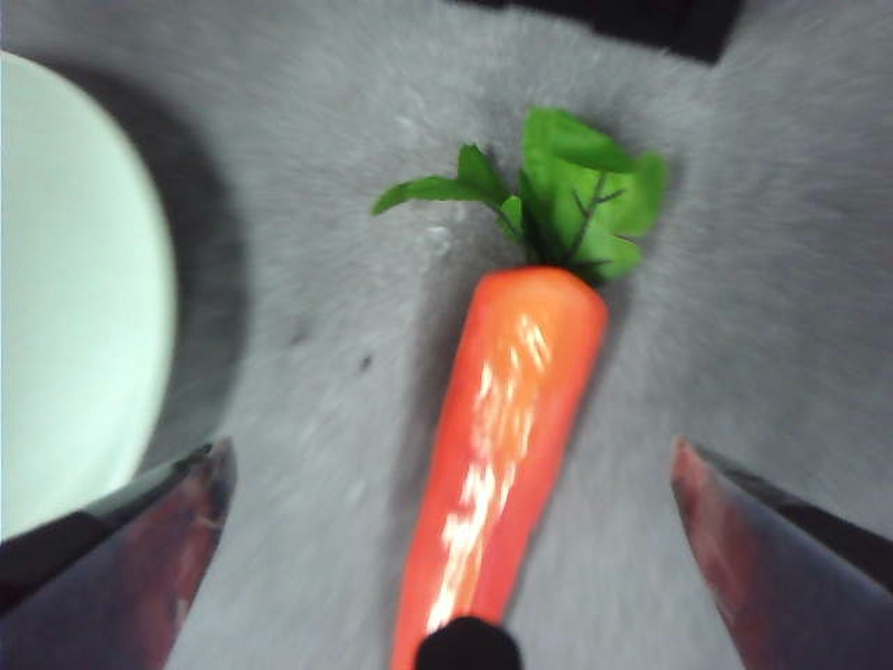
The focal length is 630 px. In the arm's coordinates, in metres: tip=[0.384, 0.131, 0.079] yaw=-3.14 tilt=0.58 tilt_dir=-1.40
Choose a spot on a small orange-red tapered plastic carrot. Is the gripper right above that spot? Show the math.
Small orange-red tapered plastic carrot: pixel (503, 405)
Spot straight below the gripper: (468, 455)
Gap right in the image ~ 0.009 m
Gap up in the image ~ 0.013 m
Image right, in the arm's axes = (cos(yaw), sin(yaw)) = (cos(-3.14), sin(-3.14)) = (-1.000, -0.002)
Image up, in the arm's axes = (-sin(yaw), cos(yaw)) = (0.002, -1.000)
Move = gap right * image right + gap up * image up = 0.009 * (-1.000, -0.002) + 0.013 * (0.002, -1.000) = (-0.009, -0.013) m
New position = tip + move = (0.384, 0.131) + (-0.009, -0.013) = (0.375, 0.118) m
Length of the move = sqrt((-0.009)**2 + (-0.013)**2) = 0.016 m
Lined up (within 0.02 m)? 0.016 < 0.02, so yes
